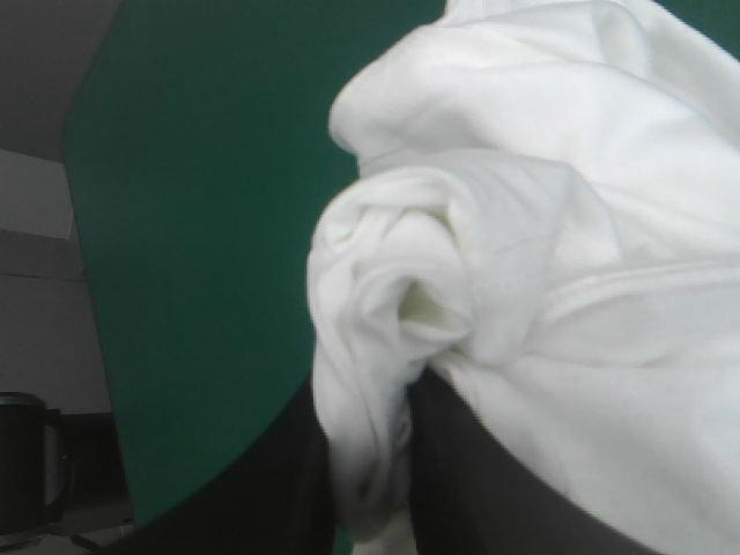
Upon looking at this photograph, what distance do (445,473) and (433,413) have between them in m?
0.018

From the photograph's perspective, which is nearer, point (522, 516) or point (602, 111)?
point (522, 516)

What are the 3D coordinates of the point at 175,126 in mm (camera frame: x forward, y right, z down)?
(408, -138, -88)

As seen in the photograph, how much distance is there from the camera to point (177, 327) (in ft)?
1.211

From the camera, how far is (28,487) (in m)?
0.374

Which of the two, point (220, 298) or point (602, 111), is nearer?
point (602, 111)

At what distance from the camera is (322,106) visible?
0.299 meters

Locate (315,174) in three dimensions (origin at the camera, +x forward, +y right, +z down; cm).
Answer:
(29.5, -2.8, -4.0)

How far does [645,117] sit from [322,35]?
21.5cm

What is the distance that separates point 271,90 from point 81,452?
0.286 metres

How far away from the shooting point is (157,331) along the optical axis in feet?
1.270

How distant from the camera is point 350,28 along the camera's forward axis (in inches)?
11.48

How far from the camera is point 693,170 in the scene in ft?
0.415

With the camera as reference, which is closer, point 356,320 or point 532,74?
point 356,320

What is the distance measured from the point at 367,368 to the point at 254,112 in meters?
0.274

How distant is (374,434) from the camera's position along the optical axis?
94 mm

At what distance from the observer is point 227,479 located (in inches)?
2.96
